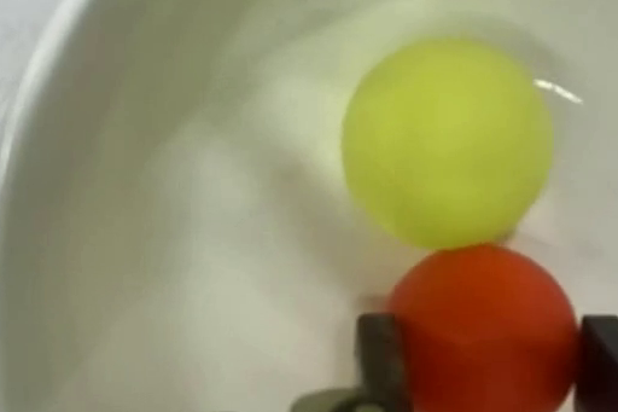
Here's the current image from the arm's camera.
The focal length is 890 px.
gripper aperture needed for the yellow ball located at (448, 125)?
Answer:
38 millimetres
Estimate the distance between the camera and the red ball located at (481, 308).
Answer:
161 millimetres
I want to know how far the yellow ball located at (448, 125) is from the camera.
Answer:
151 millimetres
